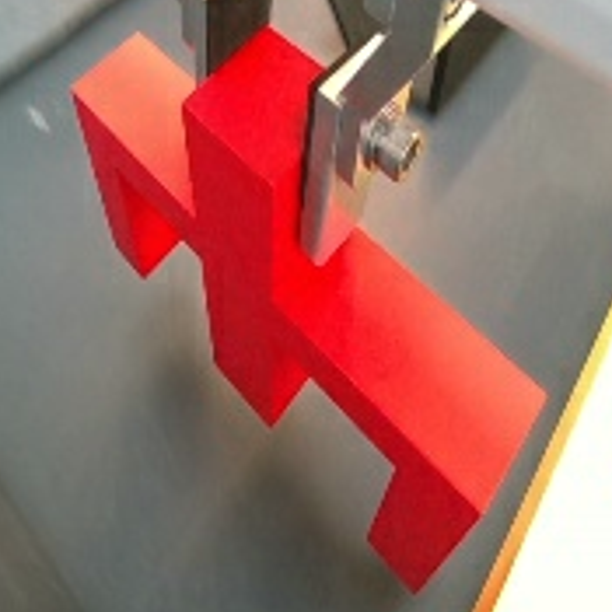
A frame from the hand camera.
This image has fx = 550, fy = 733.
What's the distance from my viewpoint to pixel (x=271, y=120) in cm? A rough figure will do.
14
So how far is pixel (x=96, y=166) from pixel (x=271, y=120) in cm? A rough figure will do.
11
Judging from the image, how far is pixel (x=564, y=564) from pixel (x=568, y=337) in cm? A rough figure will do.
12
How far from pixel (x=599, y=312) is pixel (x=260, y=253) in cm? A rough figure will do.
20
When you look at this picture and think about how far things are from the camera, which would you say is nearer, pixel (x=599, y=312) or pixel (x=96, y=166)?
pixel (x=96, y=166)
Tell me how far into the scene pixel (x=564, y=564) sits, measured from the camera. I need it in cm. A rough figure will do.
17
